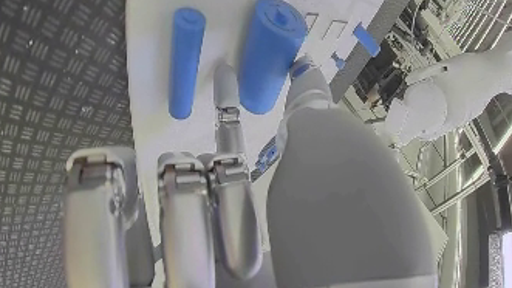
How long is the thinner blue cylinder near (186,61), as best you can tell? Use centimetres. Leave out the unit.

4.9

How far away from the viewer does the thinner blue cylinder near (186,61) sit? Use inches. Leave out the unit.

3.5

